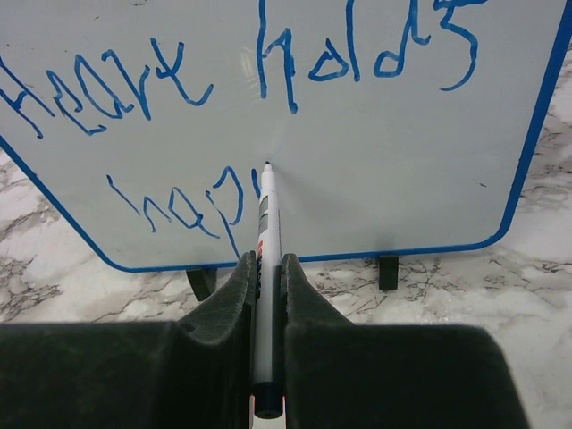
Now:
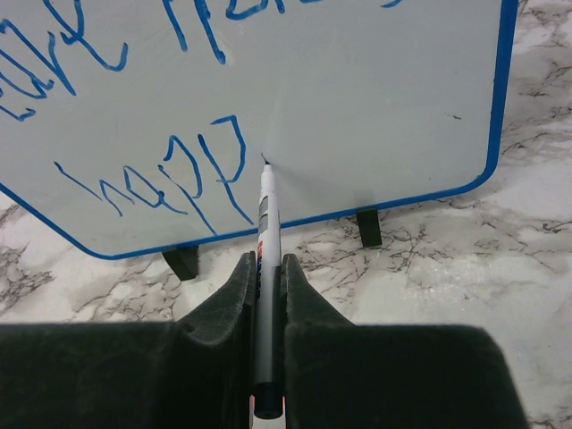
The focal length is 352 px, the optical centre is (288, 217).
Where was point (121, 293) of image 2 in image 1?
[136, 310]
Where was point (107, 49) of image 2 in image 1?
[194, 87]
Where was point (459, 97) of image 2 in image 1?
[486, 151]
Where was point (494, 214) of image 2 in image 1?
[500, 253]
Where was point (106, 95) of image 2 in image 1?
[179, 121]
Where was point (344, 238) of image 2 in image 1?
[364, 267]
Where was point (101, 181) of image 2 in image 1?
[146, 198]
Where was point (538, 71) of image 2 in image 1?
hidden
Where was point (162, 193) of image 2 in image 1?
[201, 216]
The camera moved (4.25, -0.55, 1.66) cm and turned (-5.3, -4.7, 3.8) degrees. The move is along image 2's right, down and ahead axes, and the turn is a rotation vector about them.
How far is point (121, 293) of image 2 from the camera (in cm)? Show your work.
Match in image 1: (136, 310)
Lens distortion: small
Without the rotation = (136, 310) rotated by (5.3, 4.7, -3.8) degrees = (177, 282)
Parallax in x = 177 − 121 = 56 px
Pixels from centre = 177 − 288 = -111 px
Depth = (focal length × move right − pixels from centre × move ahead) / parallax = (352 × 4.25 − (-111) × 1.66) / 56 = (1496 − (-184.26)) / 56 = 1680.26 / 56 = 30.0 cm
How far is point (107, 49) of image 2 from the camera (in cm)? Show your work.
Match in image 1: (194, 87)
Lens distortion: small
Without the rotation = (194, 87) rotated by (5.3, 4.7, -3.8) degrees = (212, 57)
Parallax in x = 212 − 107 = 105 px
Pixels from centre = 212 − 288 = -76 px
Depth = (focal length × move right − pixels from centre × move ahead) / parallax = (352 × 4.25 − (-76) × 1.66) / 105 = (1496 − (-126.16)) / 105 = 1622.16 / 105 = 15.4 cm
